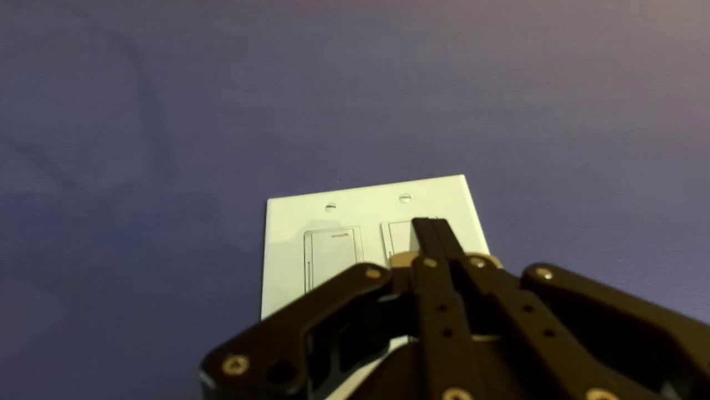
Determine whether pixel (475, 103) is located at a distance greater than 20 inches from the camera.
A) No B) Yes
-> A
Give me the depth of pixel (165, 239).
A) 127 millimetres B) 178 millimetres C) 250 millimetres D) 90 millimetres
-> C
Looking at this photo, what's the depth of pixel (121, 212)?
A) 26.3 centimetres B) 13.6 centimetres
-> A
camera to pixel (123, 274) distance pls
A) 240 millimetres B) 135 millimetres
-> A
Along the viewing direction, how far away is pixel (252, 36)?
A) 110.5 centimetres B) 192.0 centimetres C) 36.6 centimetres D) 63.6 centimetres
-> C
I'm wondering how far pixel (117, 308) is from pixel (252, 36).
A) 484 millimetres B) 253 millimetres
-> B
